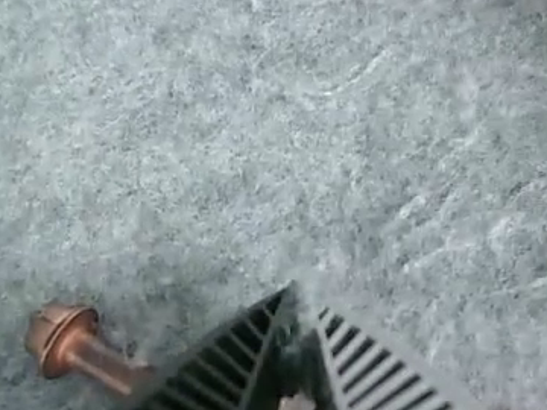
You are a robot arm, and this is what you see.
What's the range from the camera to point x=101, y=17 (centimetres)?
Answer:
Roughly 22.3 cm
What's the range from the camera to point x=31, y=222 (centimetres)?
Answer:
Roughly 20.1 cm
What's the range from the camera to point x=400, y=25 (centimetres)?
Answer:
Roughly 20.1 cm
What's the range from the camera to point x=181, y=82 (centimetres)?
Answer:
Roughly 20.8 cm
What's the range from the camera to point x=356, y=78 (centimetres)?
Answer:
Roughly 19.7 cm
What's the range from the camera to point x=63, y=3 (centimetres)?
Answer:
Roughly 22.8 cm
